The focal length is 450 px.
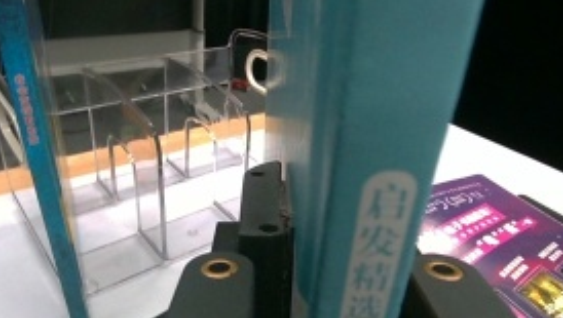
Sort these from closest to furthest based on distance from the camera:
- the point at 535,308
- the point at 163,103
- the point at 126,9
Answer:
the point at 535,308 < the point at 163,103 < the point at 126,9

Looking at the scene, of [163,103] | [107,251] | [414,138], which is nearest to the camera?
[414,138]

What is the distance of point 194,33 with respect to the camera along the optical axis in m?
2.03

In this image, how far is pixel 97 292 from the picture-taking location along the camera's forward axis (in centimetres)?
32.3

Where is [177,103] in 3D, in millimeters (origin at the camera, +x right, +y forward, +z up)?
(-108, 460, 57)

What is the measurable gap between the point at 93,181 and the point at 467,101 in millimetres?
1368

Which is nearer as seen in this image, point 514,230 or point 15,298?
point 15,298

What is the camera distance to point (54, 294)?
0.32 m

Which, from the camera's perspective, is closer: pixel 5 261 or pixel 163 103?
pixel 5 261

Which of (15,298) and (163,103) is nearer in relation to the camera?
(15,298)

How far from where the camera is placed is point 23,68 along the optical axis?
158 mm

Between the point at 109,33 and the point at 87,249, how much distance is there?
1703 mm

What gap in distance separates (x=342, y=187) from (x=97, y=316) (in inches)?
12.07

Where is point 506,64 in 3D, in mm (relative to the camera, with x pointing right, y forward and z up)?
(681, 1387, 285)

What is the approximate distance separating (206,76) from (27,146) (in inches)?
12.01

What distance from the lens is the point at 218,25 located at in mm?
2352

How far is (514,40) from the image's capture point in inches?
53.30

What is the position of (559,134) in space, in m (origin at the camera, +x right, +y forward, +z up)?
(0.784, 1.288, 0.068)

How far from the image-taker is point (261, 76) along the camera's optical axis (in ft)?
1.56

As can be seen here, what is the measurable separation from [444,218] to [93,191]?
1.071 ft

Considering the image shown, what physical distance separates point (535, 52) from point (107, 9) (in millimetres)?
1552

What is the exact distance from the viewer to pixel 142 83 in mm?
421

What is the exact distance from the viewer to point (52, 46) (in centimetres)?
171.8
